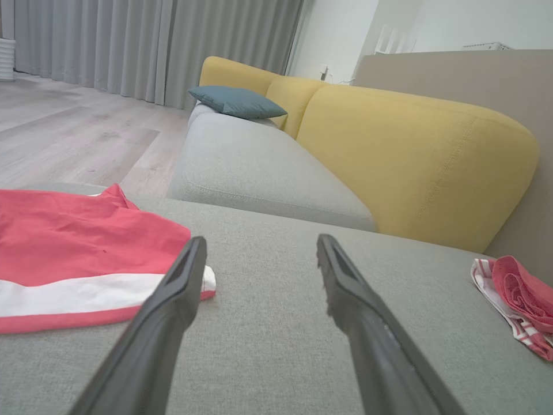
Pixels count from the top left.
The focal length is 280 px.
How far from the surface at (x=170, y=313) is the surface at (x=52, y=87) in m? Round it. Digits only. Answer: 3.7
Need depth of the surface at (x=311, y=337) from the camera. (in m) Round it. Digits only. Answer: 0.3
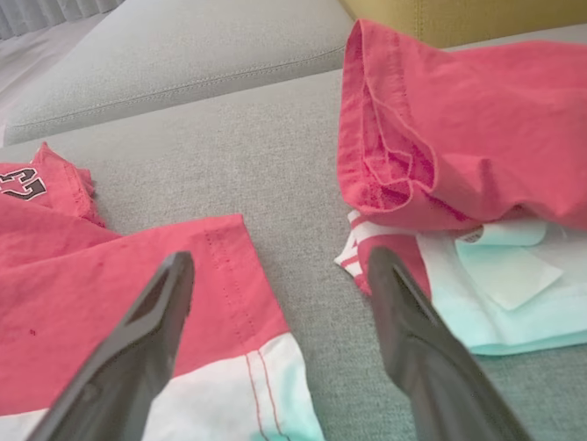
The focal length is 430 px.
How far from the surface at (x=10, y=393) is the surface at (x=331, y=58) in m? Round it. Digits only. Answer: 0.5
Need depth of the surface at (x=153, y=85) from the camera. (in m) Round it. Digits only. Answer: 0.6
